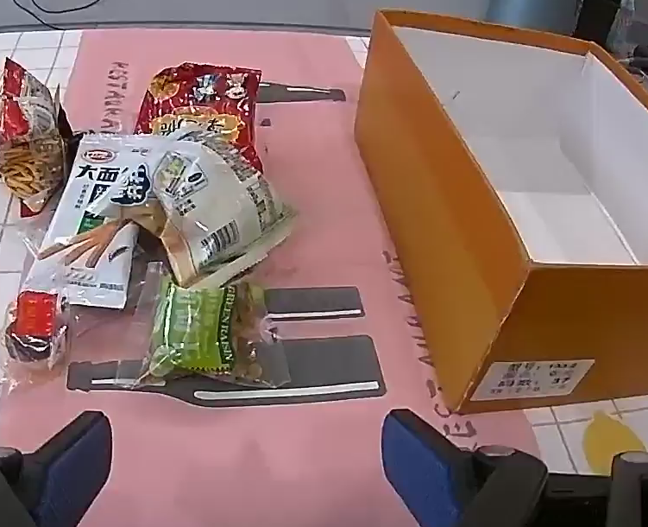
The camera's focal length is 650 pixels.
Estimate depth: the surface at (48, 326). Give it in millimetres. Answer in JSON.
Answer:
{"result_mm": 289}
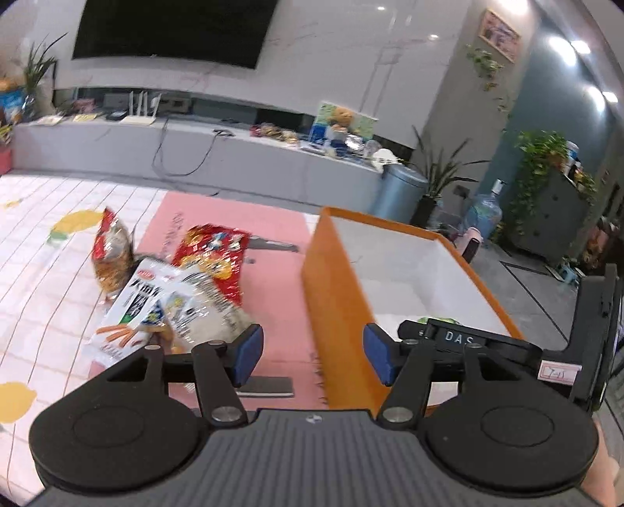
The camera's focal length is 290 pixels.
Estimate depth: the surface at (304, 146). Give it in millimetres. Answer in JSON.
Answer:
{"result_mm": 1568}
